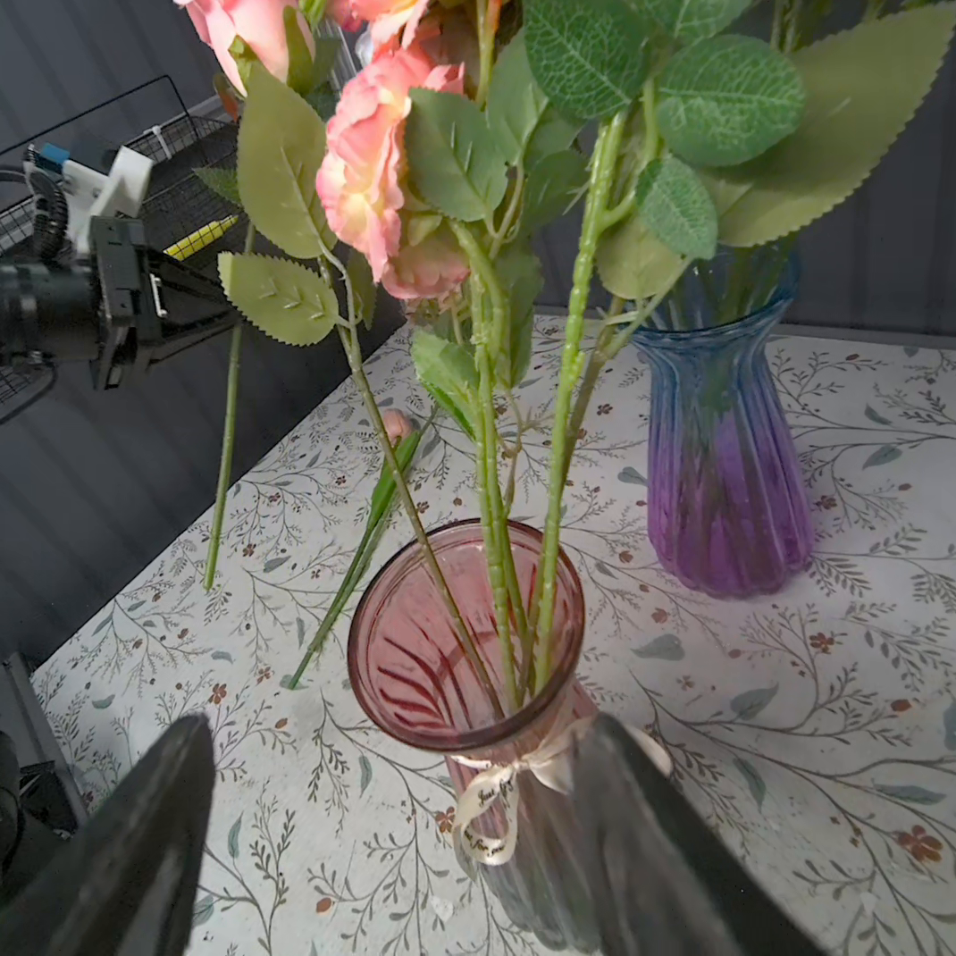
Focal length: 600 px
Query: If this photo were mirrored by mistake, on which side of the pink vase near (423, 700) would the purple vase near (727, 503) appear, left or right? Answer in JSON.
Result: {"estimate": "left"}
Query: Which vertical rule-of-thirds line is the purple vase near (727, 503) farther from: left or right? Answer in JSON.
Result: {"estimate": "left"}
